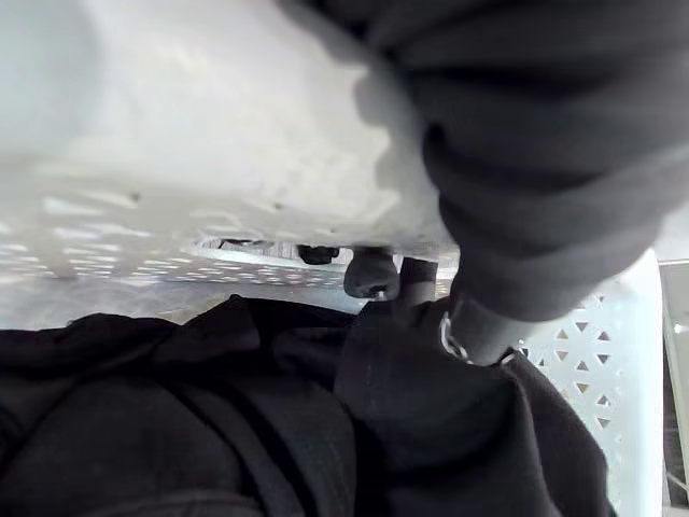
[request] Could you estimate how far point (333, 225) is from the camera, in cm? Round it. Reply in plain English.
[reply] Approximately 9 cm.
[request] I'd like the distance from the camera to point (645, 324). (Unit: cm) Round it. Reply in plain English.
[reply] About 17 cm from the camera.
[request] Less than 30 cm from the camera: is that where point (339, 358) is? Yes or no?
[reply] Yes.
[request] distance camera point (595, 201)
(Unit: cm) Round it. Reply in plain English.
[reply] Roughly 5 cm.
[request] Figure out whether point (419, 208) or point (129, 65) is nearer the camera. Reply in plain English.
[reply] Closer: point (129, 65)
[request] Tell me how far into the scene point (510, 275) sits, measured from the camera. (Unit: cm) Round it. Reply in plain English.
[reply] The camera is 7 cm from point (510, 275).
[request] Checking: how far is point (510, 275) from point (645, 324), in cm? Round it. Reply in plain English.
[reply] About 16 cm.
